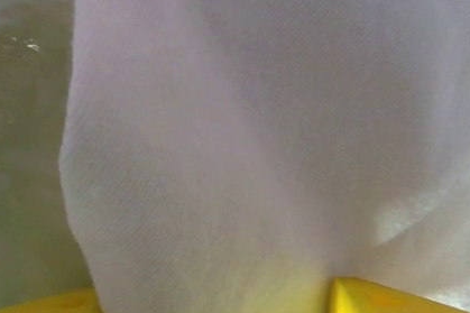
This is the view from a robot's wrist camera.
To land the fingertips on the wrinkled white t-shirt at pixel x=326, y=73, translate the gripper 2cm right, 5cm up and 0cm back.
